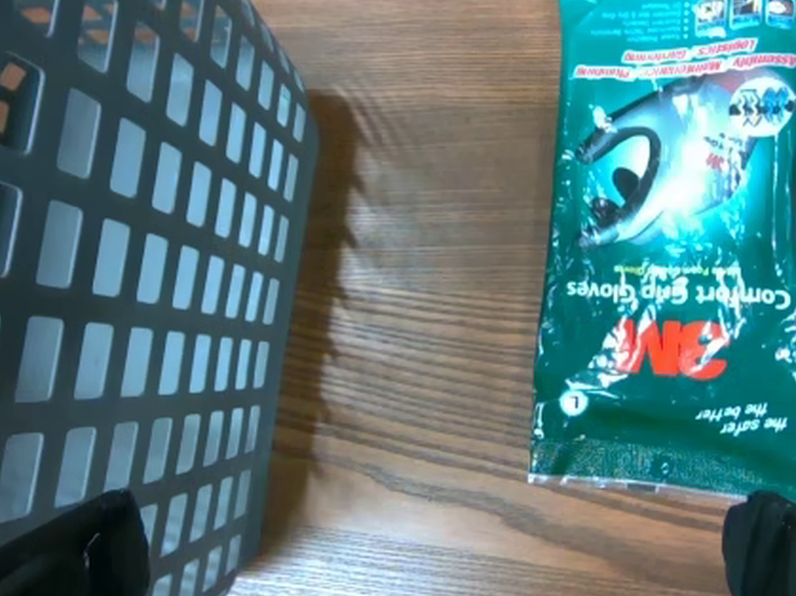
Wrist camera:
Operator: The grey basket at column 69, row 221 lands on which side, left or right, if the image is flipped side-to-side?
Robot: right
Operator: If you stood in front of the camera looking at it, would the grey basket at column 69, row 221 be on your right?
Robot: yes
